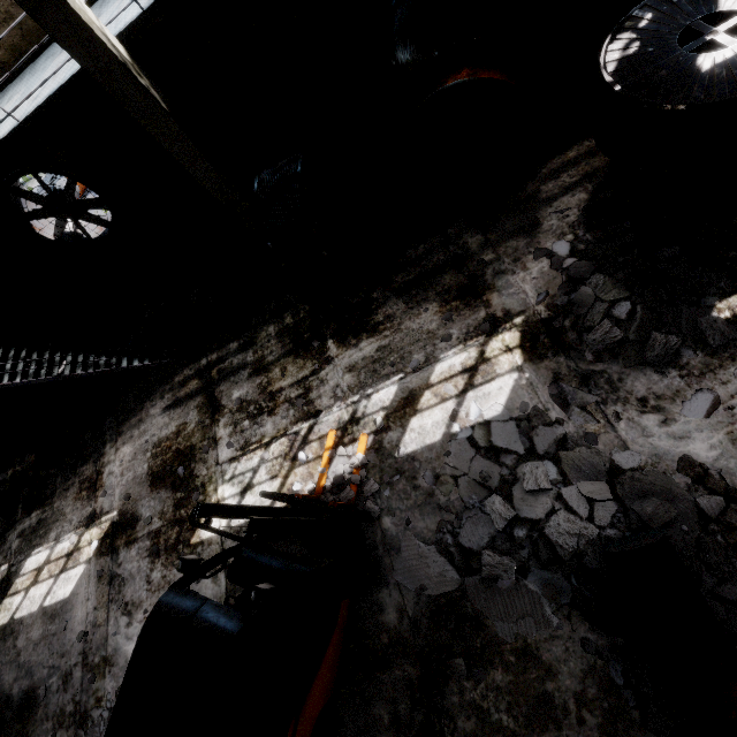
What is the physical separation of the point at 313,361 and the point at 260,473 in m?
2.20

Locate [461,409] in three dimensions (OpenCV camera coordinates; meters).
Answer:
(1.36, 0.60, 5.41)

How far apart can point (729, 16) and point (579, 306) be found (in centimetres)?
335

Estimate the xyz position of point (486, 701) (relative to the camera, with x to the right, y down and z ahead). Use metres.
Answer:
(1.32, 3.73, 4.12)

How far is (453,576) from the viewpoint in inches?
185

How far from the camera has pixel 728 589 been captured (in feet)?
12.1

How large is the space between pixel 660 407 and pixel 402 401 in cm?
329

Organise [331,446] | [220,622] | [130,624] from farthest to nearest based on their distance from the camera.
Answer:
[130,624] > [331,446] > [220,622]

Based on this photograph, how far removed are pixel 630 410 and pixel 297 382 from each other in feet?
16.7

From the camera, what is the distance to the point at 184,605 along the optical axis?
3586 mm

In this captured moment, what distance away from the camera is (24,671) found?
22.9ft

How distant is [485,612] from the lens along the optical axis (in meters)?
4.42

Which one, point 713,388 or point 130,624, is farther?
point 130,624

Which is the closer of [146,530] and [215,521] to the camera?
[215,521]

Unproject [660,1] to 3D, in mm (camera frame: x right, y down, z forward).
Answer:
(3469, -4358, 4379)

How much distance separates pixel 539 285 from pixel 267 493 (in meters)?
4.99

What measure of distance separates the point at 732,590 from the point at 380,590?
3.79 m

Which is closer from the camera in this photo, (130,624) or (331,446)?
(331,446)

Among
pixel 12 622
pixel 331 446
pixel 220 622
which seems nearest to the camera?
pixel 220 622

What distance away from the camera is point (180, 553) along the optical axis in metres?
6.52

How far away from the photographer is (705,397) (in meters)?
4.30

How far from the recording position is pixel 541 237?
19.3 ft

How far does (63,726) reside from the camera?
6223 millimetres
